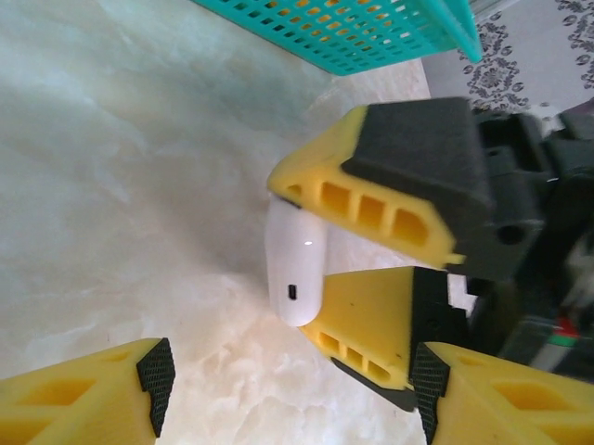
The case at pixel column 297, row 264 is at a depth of 127 mm.
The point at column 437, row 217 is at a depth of 89 mm.
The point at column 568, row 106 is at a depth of 491 mm.
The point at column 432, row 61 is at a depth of 611 mm.
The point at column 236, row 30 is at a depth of 229 mm.
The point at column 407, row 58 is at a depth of 275 mm.
